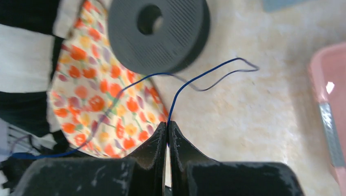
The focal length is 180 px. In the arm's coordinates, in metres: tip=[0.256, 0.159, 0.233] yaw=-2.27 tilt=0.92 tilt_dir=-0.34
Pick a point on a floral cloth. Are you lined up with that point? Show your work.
Floral cloth: pixel (98, 102)
Going straight down, the gripper lands at: (216, 107)
Offset right in the image ≈ -0.282 m
Offset up in the image ≈ 0.002 m
Image right, in the arm's axes = (cos(yaw), sin(yaw)) = (cos(-2.27), sin(-2.27)) = (-0.644, -0.765)
Image up, in the arm's axes = (-sin(yaw), cos(yaw)) = (0.765, -0.644)
Move = offset right × image right + offset up × image up = -0.282 × (-0.644, -0.765) + 0.002 × (0.765, -0.644) = (0.183, 0.214) m
New position = tip + move = (0.256, 0.159) + (0.183, 0.214) = (0.439, 0.373) m
Distance to move = √(0.183² + 0.214²) = 0.282 m
Lined up (within 0.02 m)? 0.282 ≥ 0.02, so no
